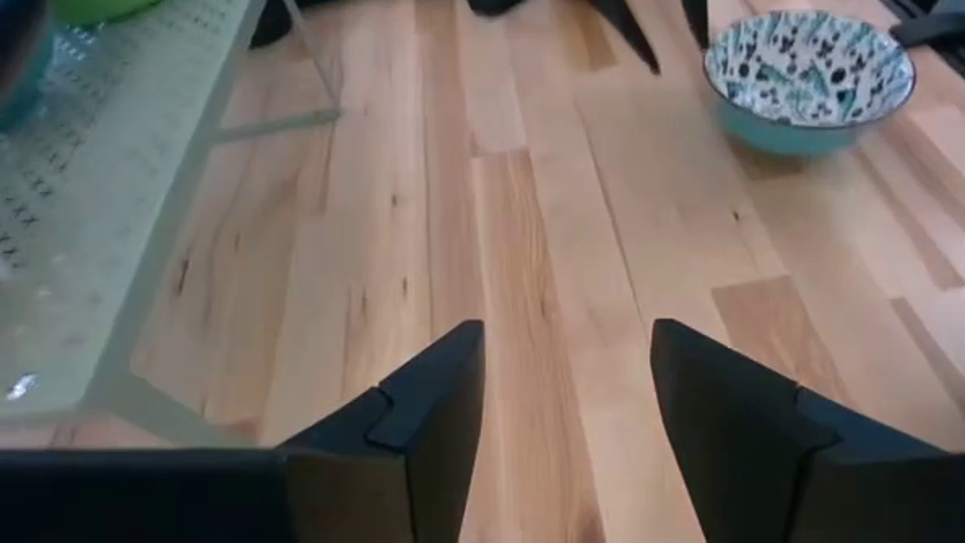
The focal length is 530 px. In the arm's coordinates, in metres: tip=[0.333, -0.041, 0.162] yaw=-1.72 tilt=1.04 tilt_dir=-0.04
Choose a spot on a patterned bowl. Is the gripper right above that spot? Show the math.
Patterned bowl: at (809, 73)
Going straight down, the gripper lands at: (616, 529)
Error right in the image ≈ 0.170 m
Error up in the image ≈ 0.278 m
Image right, in the arm's axes = (cos(yaw), sin(yaw)) = (cos(-1.72), sin(-1.72)) = (-0.149, -0.989)
Image up, in the arm's axes = (-sin(yaw), cos(yaw)) = (0.989, -0.149)
Move = error right × image right + error up × image up = 0.170 × (-0.149, -0.989) + 0.278 × (0.989, -0.149) = (0.250, -0.210) m
Target = tip + move = (0.333, -0.041) + (0.250, -0.210) = (0.583, -0.251) m
Length of the move = √(0.250² + (-0.210)²) = 0.326 m
Lined up (within 0.02 m)? 0.326 ≥ 0.02, so no
